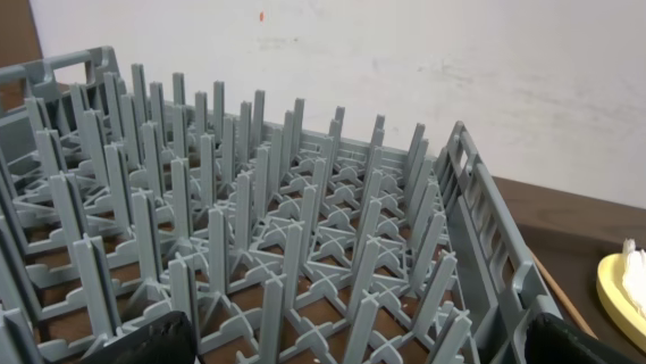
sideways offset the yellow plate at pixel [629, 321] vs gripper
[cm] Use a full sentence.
To line the gripper up with the yellow plate at pixel [629, 321], it needs to move 25.8 cm right.

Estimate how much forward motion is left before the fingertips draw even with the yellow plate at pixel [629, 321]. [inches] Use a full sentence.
The approach-axis offset between the TCP and the yellow plate at pixel [629, 321] is 7.5 in.

